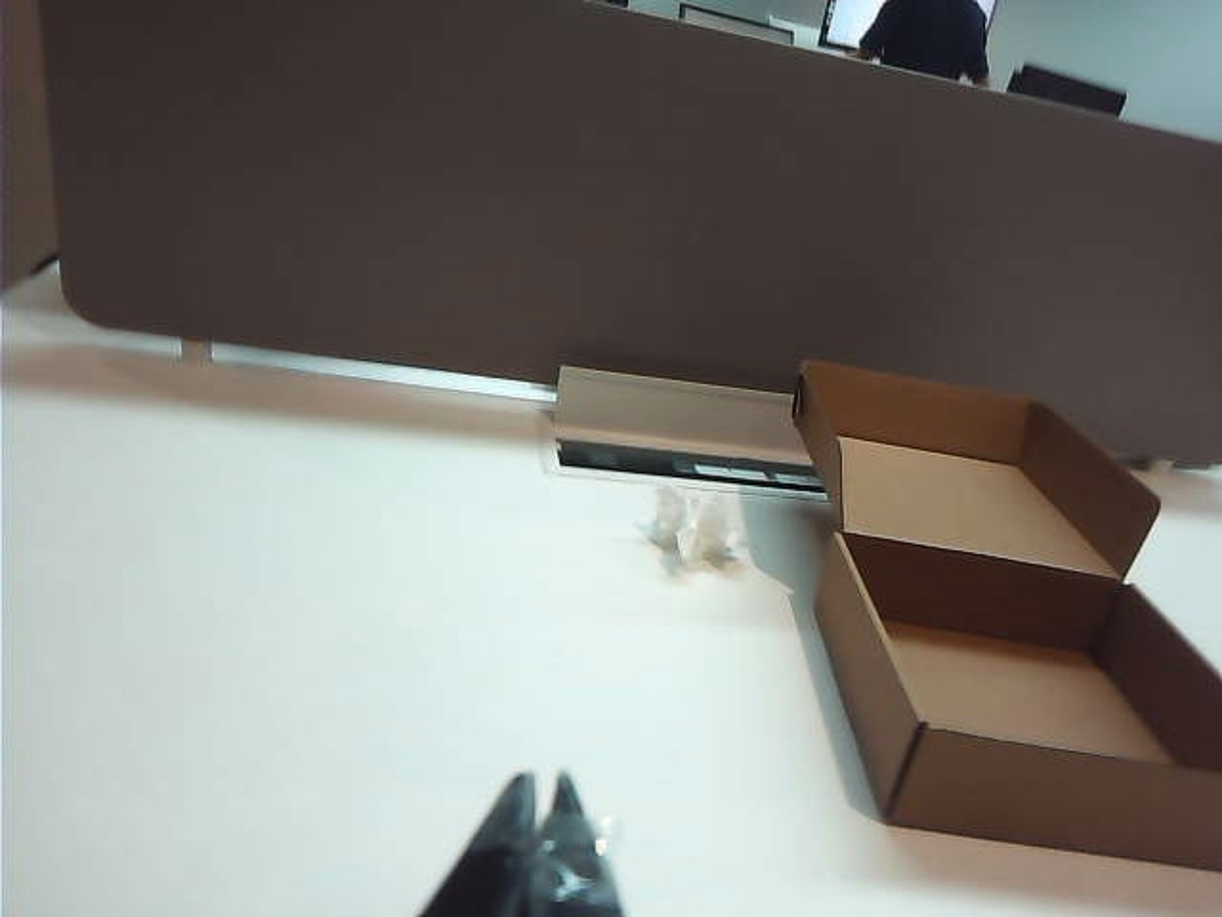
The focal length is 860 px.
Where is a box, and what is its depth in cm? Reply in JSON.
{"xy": [1028, 705], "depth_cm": 52.8}
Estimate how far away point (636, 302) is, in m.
0.788
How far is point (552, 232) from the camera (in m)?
0.749
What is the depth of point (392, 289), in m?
0.759
